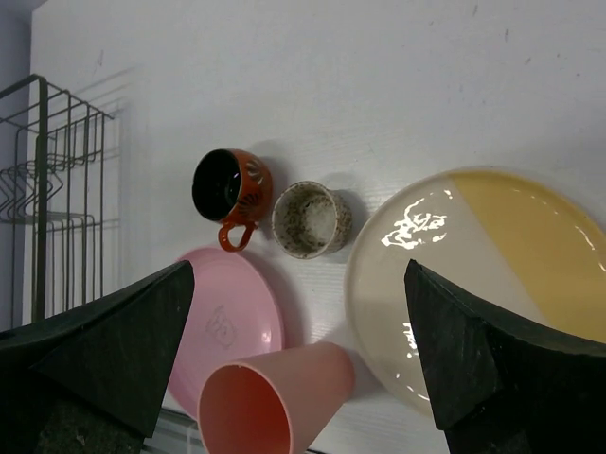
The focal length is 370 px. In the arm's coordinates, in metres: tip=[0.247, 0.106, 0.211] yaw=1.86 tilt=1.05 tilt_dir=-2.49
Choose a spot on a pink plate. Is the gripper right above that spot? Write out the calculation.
Pink plate: pixel (234, 322)
Where the gripper would land: (430, 262)
Offset right in the picture: about -0.219 m
Offset up in the picture: about -0.071 m
Picture right, in the arm's axes = (cos(yaw), sin(yaw)) = (cos(1.86), sin(1.86)) = (-0.285, 0.958)
Picture up, in the arm's axes = (-sin(yaw), cos(yaw)) = (-0.958, -0.285)
Move = offset right * picture right + offset up * picture up = -0.219 * (-0.285, 0.958) + (-0.071) * (-0.958, -0.285) = (0.130, -0.190) m
Target = tip + move = (0.247, 0.106) + (0.130, -0.190) = (0.377, -0.084) m
Distance to move = sqrt(0.130^2 + (-0.190)^2) = 0.230 m
Lined up (within 0.02 m)? 0.230 >= 0.02, so no
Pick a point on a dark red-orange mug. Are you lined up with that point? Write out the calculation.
Dark red-orange mug: pixel (218, 196)
Where the gripper would land: (430, 262)
Offset right in the picture: about -0.216 m
Offset up in the picture: about 0.070 m
Picture right, in the arm's axes = (cos(yaw), sin(yaw)) = (cos(1.86), sin(1.86)) = (-0.285, 0.958)
Picture up, in the arm's axes = (-sin(yaw), cos(yaw)) = (-0.958, -0.285)
Move = offset right * picture right + offset up * picture up = -0.216 * (-0.285, 0.958) + 0.070 * (-0.958, -0.285) = (-0.006, -0.227) m
Target = tip + move = (0.247, 0.106) + (-0.006, -0.227) = (0.241, -0.121) m
Distance to move = sqrt((-0.006)^2 + (-0.227)^2) = 0.227 m
Lined up (within 0.02 m)? 0.227 >= 0.02, so no
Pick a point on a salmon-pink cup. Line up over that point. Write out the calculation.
Salmon-pink cup: pixel (266, 404)
Where the gripper would land: (430, 262)
Offset right in the picture: about -0.121 m
Offset up in the picture: about -0.122 m
Picture right, in the arm's axes = (cos(yaw), sin(yaw)) = (cos(1.86), sin(1.86)) = (-0.285, 0.958)
Picture up, in the arm's axes = (-sin(yaw), cos(yaw)) = (-0.958, -0.285)
Move = offset right * picture right + offset up * picture up = -0.121 * (-0.285, 0.958) + (-0.122) * (-0.958, -0.285) = (0.151, -0.081) m
Target = tip + move = (0.247, 0.106) + (0.151, -0.081) = (0.398, 0.025) m
Distance to move = sqrt(0.151^2 + (-0.081)^2) = 0.171 m
Already lined up (within 0.02 m)? 0.171 >= 0.02, so no
